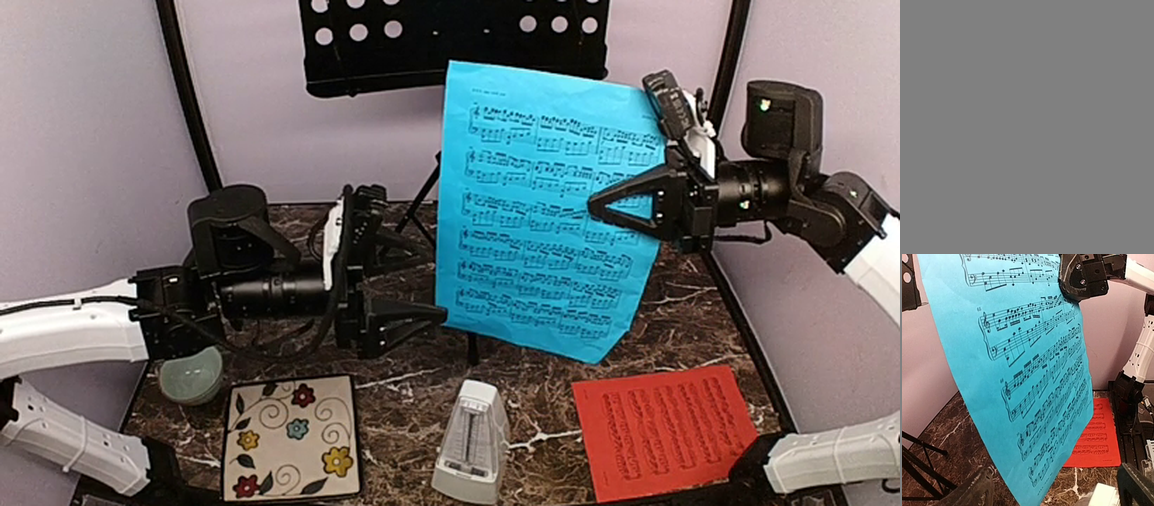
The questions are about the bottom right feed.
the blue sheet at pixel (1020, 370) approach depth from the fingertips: 0.043m
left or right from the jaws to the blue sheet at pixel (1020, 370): left
